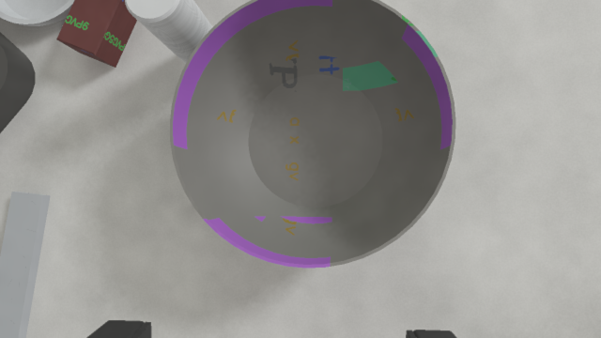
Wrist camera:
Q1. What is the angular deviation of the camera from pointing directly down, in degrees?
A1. ~8 degrees

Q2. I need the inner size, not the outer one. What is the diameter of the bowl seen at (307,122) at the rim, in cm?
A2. ~12.1 cm

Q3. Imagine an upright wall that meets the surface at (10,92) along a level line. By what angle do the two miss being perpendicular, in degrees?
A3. ~90 degrees

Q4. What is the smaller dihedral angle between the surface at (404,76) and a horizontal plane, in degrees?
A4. ~60 degrees

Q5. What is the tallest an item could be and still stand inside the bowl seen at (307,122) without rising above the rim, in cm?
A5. ~4.8 cm

